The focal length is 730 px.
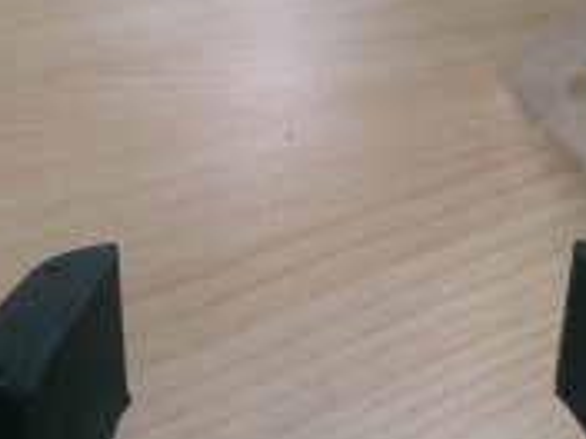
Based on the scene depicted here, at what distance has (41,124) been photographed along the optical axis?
0.800 feet

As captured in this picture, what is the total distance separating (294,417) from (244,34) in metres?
0.174

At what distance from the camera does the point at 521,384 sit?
0.199m

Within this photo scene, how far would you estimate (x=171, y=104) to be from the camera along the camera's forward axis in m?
0.261

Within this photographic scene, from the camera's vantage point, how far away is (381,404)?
0.188 meters

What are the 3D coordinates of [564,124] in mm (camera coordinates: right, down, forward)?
(102, -35, 276)

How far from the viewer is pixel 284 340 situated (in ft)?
0.647

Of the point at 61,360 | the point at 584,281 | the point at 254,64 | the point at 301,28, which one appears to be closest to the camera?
the point at 61,360

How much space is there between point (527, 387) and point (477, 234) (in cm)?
5.7

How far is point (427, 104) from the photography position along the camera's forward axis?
0.930ft

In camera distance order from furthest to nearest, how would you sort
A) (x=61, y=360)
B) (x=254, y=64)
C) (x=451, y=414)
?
(x=254, y=64) → (x=451, y=414) → (x=61, y=360)

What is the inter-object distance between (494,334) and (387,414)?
4.5 centimetres

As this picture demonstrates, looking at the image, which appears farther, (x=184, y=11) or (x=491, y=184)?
(x=184, y=11)

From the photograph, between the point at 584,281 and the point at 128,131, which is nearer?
the point at 584,281

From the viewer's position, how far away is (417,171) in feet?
0.838

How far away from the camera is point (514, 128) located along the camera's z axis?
0.281 metres

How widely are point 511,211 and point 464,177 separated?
20mm

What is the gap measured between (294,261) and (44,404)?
150 mm

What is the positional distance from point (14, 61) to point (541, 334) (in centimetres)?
20.6

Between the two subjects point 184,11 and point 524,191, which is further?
point 184,11

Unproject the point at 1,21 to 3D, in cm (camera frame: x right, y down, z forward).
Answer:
(-11.5, -7.8, 28.3)

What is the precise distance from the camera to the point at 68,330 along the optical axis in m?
0.079

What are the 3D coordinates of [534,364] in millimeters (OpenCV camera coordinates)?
(68, 41, 205)
